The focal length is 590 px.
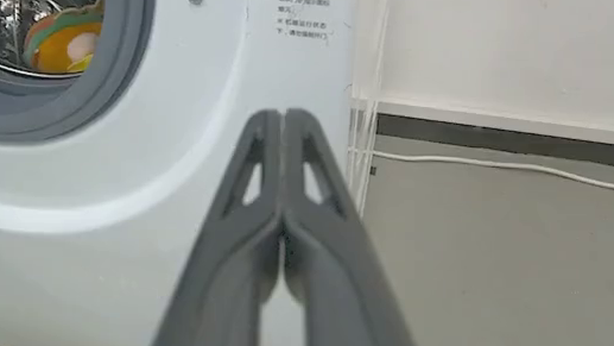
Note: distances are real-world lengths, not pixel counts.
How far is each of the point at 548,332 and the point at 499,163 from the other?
0.30 metres

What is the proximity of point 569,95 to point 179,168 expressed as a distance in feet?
2.24

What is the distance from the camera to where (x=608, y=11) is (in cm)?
80.2

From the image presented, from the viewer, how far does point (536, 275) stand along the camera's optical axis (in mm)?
791

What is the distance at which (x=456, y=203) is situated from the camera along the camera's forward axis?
2.913ft

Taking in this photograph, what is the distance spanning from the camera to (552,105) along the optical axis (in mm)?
906

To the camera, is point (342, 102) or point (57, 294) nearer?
point (342, 102)

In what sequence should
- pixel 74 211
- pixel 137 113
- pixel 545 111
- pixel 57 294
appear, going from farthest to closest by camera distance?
pixel 545 111 > pixel 57 294 > pixel 74 211 > pixel 137 113

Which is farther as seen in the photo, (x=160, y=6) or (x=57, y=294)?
(x=57, y=294)

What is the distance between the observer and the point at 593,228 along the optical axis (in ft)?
2.78

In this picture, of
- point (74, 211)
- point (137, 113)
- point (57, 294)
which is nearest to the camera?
point (137, 113)

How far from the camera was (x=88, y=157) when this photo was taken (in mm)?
454

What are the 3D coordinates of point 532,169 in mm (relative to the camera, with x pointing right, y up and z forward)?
(350, 8, 938)

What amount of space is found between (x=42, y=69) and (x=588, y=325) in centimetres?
68.8

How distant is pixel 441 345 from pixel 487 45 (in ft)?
1.42

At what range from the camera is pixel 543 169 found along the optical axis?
3.071ft

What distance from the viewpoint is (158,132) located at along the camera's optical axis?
0.42 meters

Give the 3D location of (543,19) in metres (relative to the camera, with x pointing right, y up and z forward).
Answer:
(0.336, 0.219, 0.829)

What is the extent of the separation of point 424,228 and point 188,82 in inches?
21.27

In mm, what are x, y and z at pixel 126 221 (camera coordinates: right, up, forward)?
(-142, -38, 457)

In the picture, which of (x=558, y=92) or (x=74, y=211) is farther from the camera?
(x=558, y=92)

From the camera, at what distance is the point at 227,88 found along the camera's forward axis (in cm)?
37.6

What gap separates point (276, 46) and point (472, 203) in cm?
62.2
